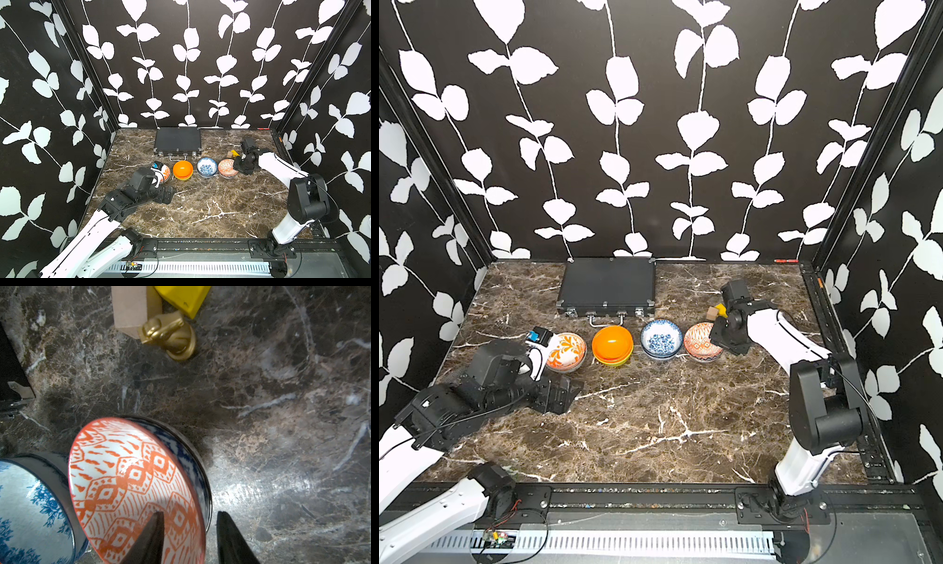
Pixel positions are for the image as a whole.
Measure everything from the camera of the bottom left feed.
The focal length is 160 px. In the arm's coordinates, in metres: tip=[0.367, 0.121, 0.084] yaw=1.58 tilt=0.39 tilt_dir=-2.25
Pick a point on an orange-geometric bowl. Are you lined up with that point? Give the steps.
Orange-geometric bowl: pixel (131, 478)
Where the gripper would land: (210, 466)
Offset right in the image ≈ -0.061 m
Offset up in the image ≈ 0.001 m
Image right, in the arm's axes = (cos(yaw), sin(yaw)) = (cos(1.58), sin(1.58)) = (-0.009, 1.000)
Image up, in the arm's axes = (-sin(yaw), cos(yaw)) = (-1.000, -0.009)
Move = offset right × image right + offset up × image up = -0.061 × (-0.009, 1.000) + 0.001 × (-1.000, -0.009) = (0.000, -0.061) m
Goal = tip + move = (0.367, 0.121) + (0.000, -0.061) = (0.367, 0.060) m
Distance to move = √(0.000² + (-0.061)²) = 0.061 m
Lined up (within 0.02 m)? 0.061 ≥ 0.02, so no
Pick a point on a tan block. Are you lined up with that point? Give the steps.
Tan block: pixel (130, 307)
Where the gripper would land: (210, 466)
Offset right in the image ≈ -0.061 m
Offset up in the image ≈ 0.130 m
Image right, in the arm's axes = (cos(yaw), sin(yaw)) = (cos(1.58), sin(1.58)) = (-0.009, 1.000)
Image up, in the arm's axes = (-sin(yaw), cos(yaw)) = (-1.000, -0.009)
Move = offset right × image right + offset up × image up = -0.061 × (-0.009, 1.000) + 0.130 × (-1.000, -0.009) = (-0.129, -0.062) m
Goal = tip + move = (0.367, 0.121) + (-0.129, -0.062) = (0.238, 0.059) m
Distance to move = √((-0.129)² + (-0.062)²) = 0.143 m
Lined up (within 0.02 m)? 0.143 ≥ 0.02, so no
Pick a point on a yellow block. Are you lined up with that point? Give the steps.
Yellow block: pixel (182, 296)
Where the gripper would land: (210, 466)
Offset right in the image ≈ -0.025 m
Offset up in the image ≈ 0.139 m
Image right, in the arm's axes = (cos(yaw), sin(yaw)) = (cos(1.58), sin(1.58)) = (-0.009, 1.000)
Image up, in the arm's axes = (-sin(yaw), cos(yaw)) = (-1.000, -0.009)
Move = offset right × image right + offset up × image up = -0.025 × (-0.009, 1.000) + 0.139 × (-1.000, -0.009) = (-0.139, -0.026) m
Goal = tip + move = (0.367, 0.121) + (-0.139, -0.026) = (0.228, 0.095) m
Distance to move = √((-0.139)² + (-0.026)²) = 0.141 m
Lined up (within 0.02 m)? 0.141 ≥ 0.02, so no
